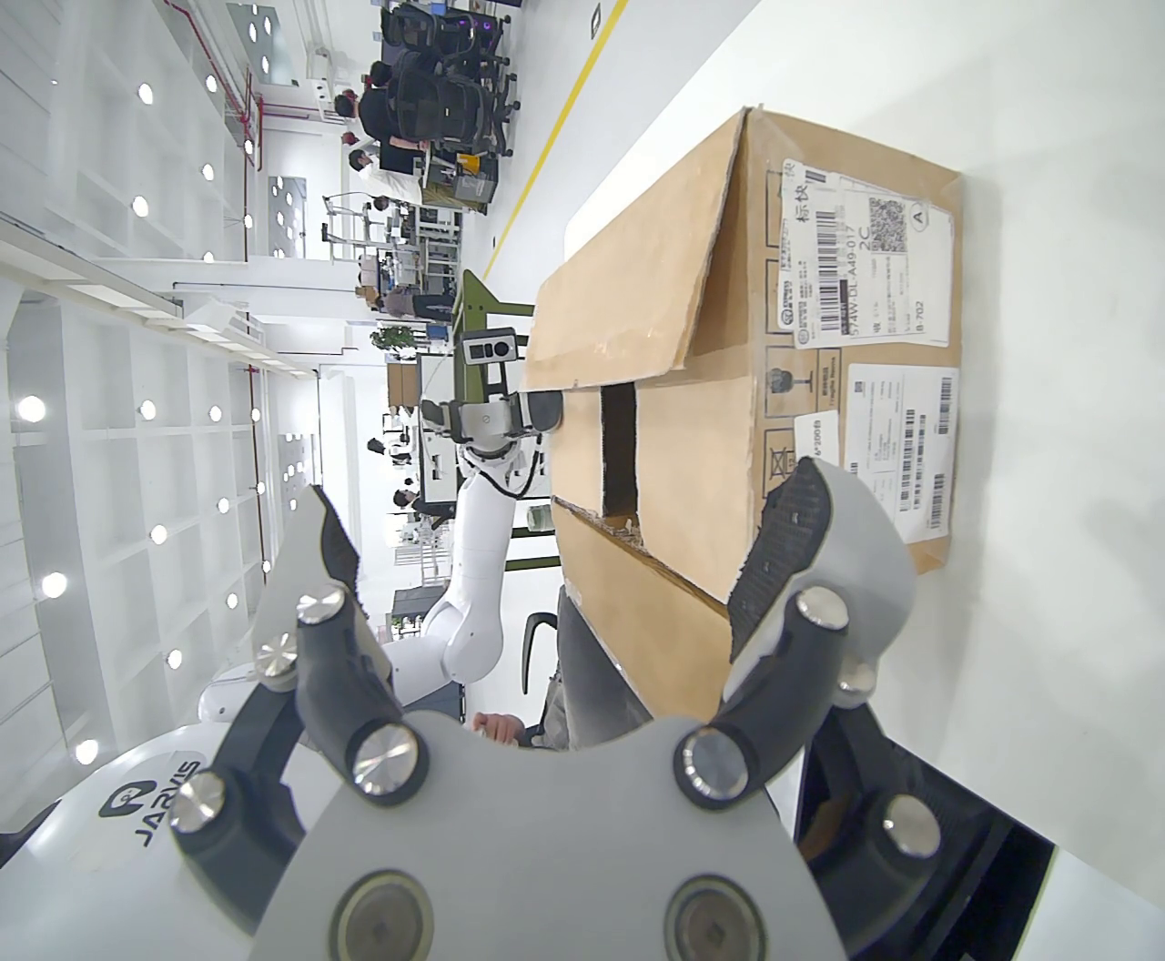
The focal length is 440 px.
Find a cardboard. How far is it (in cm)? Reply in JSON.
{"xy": [669, 301], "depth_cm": 22.0}
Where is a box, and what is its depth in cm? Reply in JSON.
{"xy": [705, 361], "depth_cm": 22.6}
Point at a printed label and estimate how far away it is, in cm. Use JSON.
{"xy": [899, 411], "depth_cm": 22.9}
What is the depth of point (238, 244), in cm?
597.1
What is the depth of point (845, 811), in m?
0.063
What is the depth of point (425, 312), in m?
5.274
